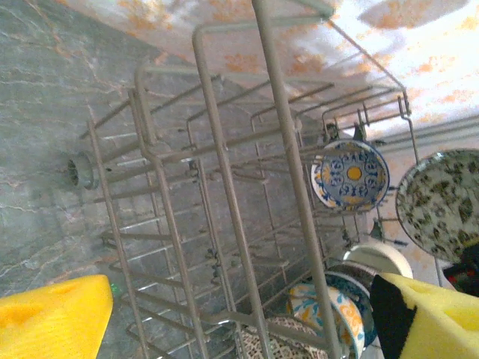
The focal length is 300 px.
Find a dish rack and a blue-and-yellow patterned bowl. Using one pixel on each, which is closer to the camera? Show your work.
Dish rack: pixel (206, 271), depth ≈ 36.7 cm
Blue-and-yellow patterned bowl: pixel (349, 181), depth ≈ 50.5 cm
Depths: 36.7 < 50.5
Closer: dish rack
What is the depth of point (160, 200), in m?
0.338
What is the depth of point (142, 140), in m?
0.160
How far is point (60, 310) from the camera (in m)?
0.070
